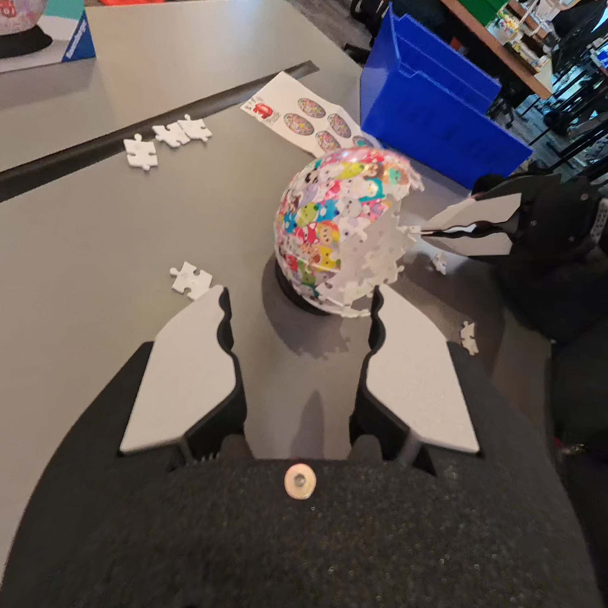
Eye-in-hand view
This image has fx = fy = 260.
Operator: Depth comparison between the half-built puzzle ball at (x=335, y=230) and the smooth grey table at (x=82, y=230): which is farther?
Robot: the smooth grey table
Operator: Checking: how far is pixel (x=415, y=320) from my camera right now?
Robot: 9.8 centimetres
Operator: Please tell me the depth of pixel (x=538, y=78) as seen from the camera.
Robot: 113.3 centimetres
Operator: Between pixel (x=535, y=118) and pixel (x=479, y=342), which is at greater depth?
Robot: pixel (x=535, y=118)
